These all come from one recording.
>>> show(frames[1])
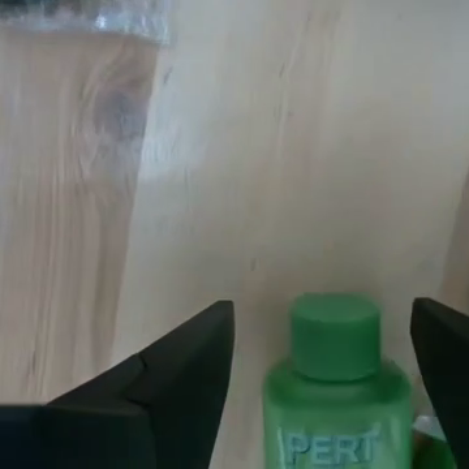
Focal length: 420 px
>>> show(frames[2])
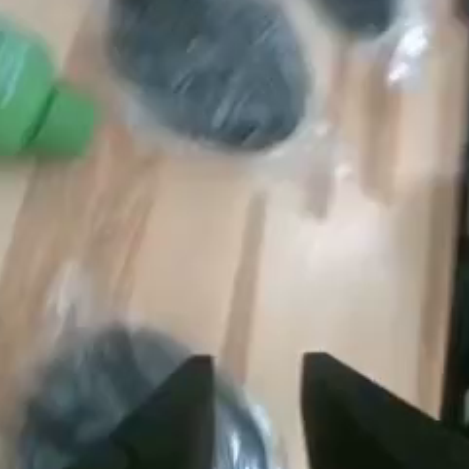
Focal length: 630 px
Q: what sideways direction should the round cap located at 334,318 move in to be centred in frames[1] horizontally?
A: Left.
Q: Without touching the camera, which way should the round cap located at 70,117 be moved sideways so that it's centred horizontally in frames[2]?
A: Right.
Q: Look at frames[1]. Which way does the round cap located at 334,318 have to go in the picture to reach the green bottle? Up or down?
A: Down.
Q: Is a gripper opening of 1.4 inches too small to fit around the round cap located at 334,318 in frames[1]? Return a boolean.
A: False
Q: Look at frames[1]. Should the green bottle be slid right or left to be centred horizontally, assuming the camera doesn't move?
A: Left.
